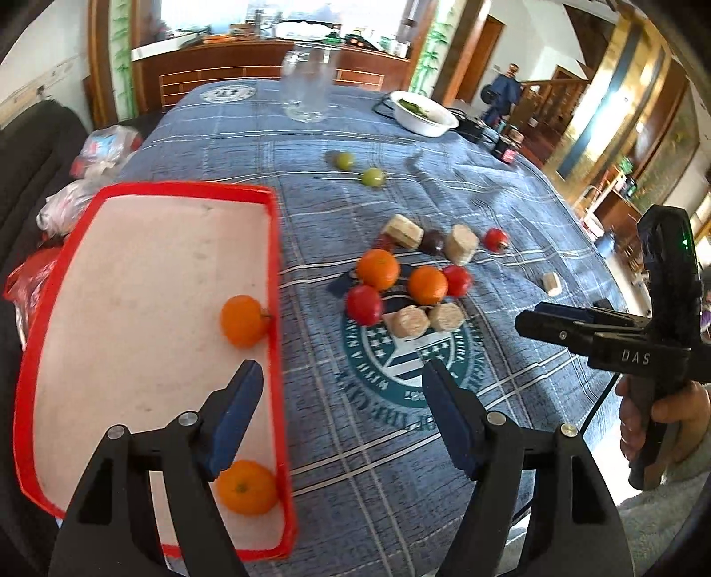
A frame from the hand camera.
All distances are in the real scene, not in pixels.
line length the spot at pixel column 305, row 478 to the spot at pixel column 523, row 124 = 4060 mm
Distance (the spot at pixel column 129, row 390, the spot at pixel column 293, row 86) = 467 mm
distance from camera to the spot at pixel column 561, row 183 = 1630 mm
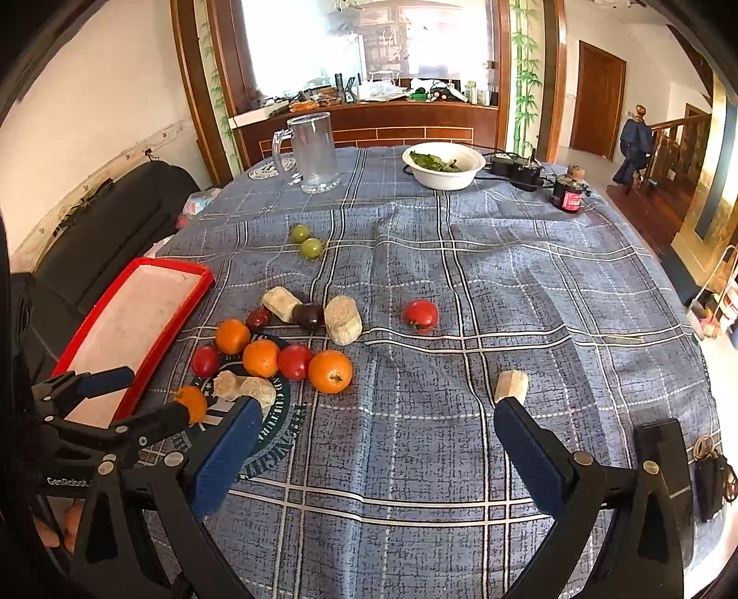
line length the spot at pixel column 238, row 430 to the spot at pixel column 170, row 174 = 1448 mm
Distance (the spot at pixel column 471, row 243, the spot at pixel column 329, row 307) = 207 mm
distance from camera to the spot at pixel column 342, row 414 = 212 mm
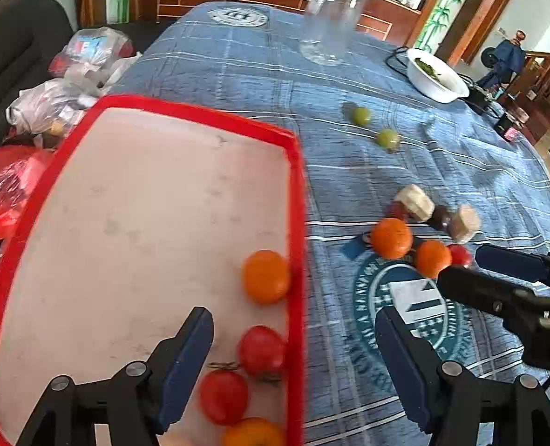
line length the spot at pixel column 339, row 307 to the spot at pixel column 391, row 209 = 109 mm
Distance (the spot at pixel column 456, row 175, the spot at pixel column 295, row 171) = 240 mm
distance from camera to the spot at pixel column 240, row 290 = 190 mm
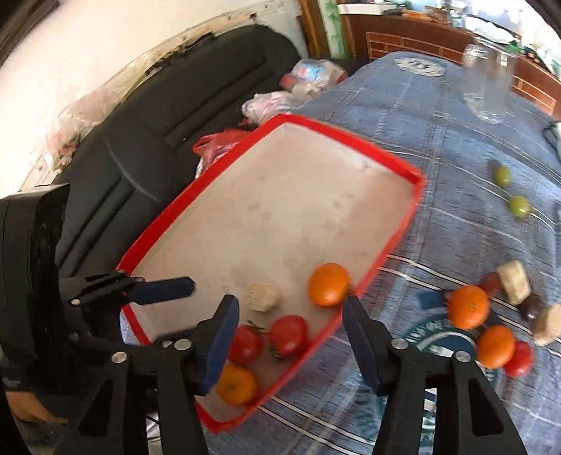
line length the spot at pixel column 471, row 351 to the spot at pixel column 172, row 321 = 273 mm
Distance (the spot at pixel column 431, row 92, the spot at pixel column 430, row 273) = 357 mm
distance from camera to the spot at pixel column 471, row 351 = 118 mm
